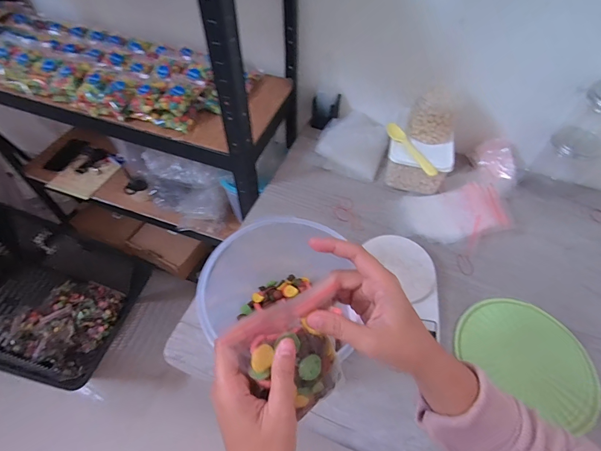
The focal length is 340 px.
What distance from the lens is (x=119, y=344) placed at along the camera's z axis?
1.346m

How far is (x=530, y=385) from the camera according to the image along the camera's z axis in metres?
0.519

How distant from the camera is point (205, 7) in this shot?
47.5cm

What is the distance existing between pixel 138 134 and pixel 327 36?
498 mm

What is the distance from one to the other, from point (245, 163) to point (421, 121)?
378 mm

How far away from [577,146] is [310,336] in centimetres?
81.8

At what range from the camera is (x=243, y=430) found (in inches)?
9.03

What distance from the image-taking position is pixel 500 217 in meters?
0.670

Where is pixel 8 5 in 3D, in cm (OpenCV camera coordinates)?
(-83.8, -63.1, 97.2)

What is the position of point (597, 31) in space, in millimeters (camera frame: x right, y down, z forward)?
(467, -304, 532)

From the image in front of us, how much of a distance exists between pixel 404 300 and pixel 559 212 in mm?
680

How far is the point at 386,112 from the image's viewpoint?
824mm

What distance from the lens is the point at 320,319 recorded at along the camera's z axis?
251mm

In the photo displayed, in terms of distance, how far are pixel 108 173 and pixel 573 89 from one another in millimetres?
1324

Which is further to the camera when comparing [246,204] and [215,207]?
[215,207]

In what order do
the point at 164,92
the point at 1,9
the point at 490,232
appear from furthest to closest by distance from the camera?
the point at 1,9 > the point at 164,92 > the point at 490,232

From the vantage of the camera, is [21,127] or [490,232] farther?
[21,127]

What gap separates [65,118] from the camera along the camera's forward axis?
85.1 cm

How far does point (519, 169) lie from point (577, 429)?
51.4cm

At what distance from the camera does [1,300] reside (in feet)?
4.111

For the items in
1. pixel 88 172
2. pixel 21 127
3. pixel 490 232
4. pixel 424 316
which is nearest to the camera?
pixel 424 316

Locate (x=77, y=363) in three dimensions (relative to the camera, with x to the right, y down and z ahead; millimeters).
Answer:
(-817, 503, 1237)

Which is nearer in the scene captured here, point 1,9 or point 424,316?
point 424,316
